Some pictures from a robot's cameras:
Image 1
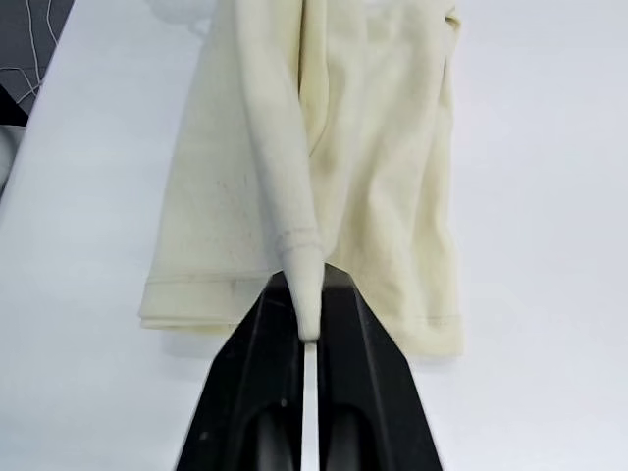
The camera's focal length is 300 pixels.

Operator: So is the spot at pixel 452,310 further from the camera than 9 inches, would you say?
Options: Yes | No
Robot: No
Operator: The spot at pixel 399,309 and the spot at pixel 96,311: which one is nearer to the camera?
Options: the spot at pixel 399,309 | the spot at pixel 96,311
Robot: the spot at pixel 399,309
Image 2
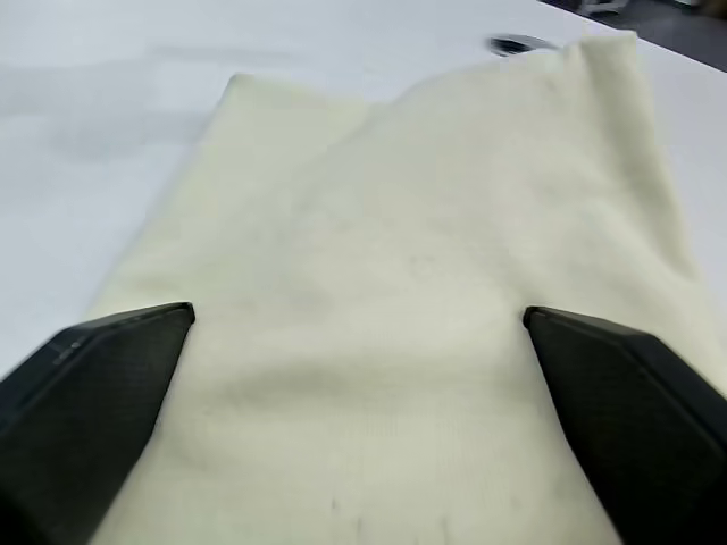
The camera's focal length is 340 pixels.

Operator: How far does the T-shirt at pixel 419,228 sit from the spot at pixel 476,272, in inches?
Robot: 0.9 inches
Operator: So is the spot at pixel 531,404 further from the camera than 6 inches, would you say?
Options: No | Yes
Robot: No
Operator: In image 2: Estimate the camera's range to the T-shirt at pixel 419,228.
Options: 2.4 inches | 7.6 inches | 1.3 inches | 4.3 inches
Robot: 4.3 inches
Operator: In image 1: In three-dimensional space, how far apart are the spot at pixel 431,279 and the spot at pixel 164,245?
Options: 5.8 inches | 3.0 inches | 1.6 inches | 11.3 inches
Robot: 5.8 inches
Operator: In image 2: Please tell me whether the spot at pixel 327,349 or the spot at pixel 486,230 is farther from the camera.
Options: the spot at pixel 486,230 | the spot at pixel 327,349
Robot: the spot at pixel 486,230
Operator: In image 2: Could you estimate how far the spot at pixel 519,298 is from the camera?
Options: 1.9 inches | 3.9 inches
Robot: 3.9 inches
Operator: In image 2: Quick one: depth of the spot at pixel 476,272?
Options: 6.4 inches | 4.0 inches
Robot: 4.0 inches
